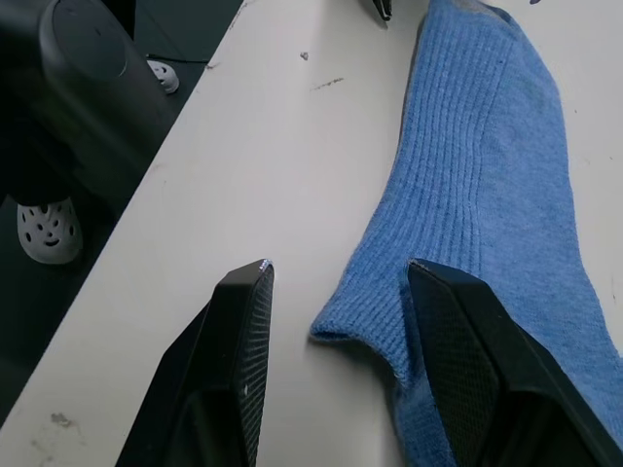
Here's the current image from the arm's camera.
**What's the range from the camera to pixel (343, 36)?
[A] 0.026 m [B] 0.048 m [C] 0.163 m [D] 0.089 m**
[C] 0.163 m

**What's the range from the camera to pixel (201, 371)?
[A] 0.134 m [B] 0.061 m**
[B] 0.061 m

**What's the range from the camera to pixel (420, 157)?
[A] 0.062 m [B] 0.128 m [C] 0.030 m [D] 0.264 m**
[B] 0.128 m

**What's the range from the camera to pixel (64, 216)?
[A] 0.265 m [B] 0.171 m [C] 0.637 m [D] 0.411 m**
[C] 0.637 m

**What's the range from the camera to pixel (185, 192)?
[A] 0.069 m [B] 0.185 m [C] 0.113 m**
[C] 0.113 m

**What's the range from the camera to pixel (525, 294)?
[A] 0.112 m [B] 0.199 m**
[A] 0.112 m

